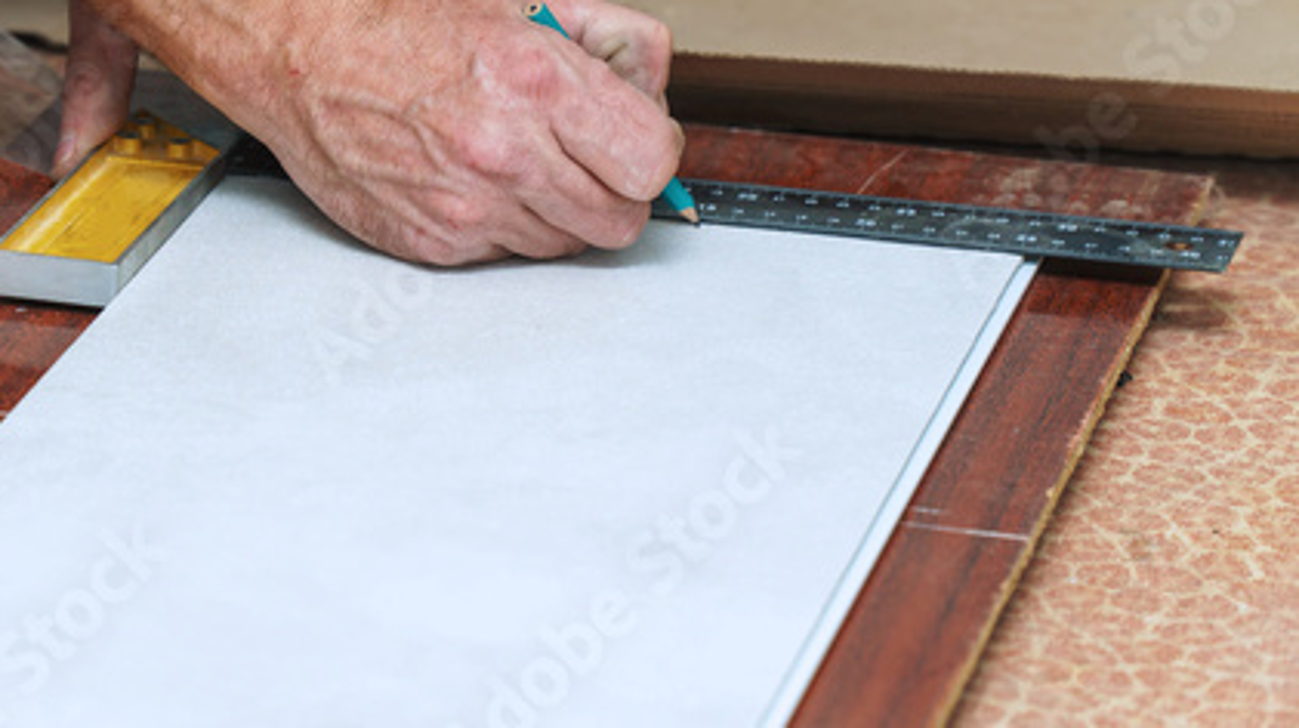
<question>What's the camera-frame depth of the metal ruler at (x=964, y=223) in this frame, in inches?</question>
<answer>34.4 inches</answer>
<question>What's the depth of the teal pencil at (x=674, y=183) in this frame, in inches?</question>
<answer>33.8 inches</answer>
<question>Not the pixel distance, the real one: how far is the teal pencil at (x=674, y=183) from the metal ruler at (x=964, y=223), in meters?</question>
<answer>0.086 meters</answer>
